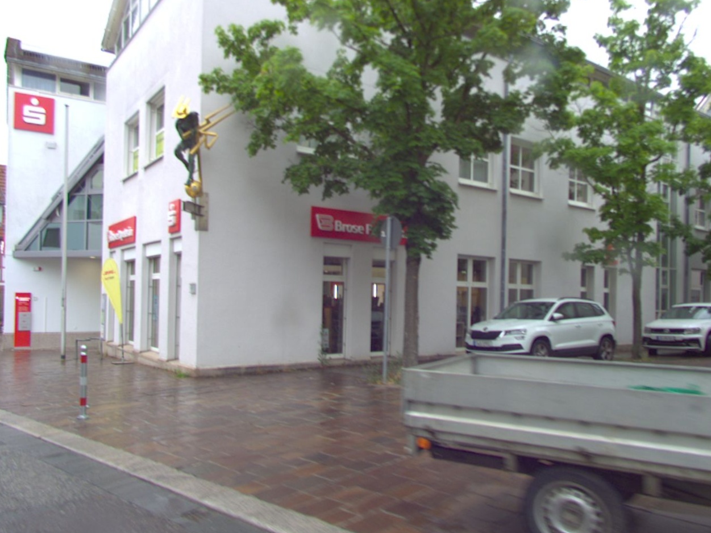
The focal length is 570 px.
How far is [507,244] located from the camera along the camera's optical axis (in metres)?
16.3

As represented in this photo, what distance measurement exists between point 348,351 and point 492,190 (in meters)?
6.09

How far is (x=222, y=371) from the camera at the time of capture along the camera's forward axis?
36.4ft

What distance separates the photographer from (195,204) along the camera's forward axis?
11264mm

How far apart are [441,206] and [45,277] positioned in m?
15.7

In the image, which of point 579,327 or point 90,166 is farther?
point 90,166

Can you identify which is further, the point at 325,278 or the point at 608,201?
the point at 608,201

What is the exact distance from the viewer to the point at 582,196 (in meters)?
19.5

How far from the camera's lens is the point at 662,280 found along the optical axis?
72.3 ft

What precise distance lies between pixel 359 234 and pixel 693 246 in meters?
14.3

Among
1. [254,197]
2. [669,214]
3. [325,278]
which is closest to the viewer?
[254,197]

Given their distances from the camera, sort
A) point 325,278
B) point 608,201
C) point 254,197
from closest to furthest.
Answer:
point 254,197
point 325,278
point 608,201

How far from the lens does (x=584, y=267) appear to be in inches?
733

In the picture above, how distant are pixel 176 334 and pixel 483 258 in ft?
27.5

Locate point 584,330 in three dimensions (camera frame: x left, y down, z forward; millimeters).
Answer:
(-5262, 1451, 13061)

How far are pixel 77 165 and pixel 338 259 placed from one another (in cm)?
1246

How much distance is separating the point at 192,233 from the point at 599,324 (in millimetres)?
9549

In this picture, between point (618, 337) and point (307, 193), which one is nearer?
point (307, 193)

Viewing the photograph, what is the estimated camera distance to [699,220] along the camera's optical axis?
24.3 metres

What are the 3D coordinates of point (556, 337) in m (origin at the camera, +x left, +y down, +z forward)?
(-4.41, 1.51, 12.45)

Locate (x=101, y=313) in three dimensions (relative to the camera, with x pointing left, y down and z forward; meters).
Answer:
(9.24, 1.68, 20.48)

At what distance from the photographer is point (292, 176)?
1215 cm

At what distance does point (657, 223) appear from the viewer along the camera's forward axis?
48.6 feet
